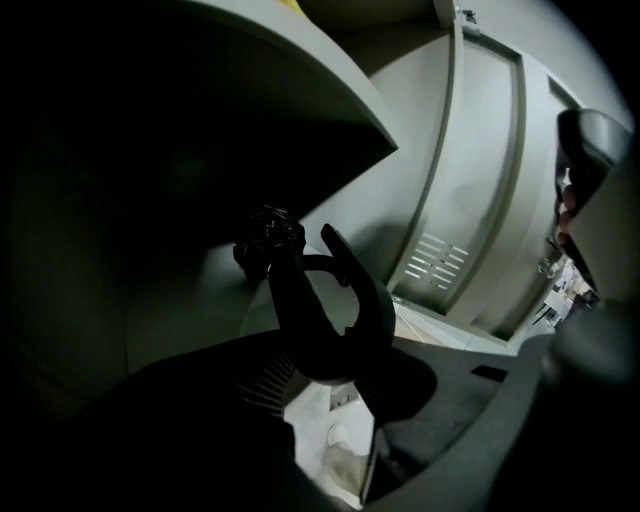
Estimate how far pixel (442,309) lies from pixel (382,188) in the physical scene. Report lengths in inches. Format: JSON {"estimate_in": 7.8}
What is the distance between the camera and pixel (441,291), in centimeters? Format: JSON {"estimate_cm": 17.7}
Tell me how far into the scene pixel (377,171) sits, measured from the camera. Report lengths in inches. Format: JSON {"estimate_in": 7.3}
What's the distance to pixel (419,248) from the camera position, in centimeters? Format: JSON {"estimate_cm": 17.8}
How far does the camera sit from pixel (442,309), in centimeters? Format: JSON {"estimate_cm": 18.0}
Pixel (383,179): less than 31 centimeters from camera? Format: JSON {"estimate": true}
